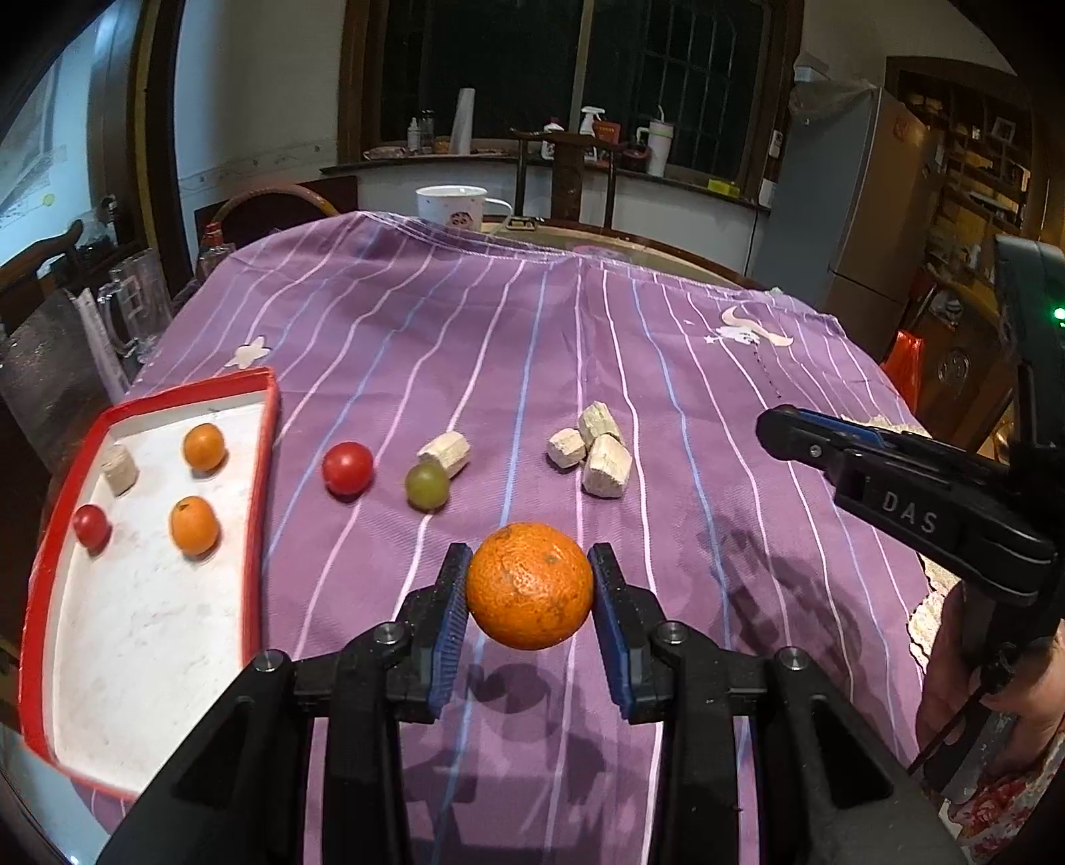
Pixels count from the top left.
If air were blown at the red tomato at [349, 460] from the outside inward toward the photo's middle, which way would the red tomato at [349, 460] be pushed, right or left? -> right
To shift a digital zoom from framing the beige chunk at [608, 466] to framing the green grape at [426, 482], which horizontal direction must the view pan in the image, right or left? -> left
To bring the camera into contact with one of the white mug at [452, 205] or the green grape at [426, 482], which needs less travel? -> the green grape
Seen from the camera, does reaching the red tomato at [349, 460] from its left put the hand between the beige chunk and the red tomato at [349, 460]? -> no
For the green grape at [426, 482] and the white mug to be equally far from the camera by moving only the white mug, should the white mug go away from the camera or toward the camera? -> toward the camera
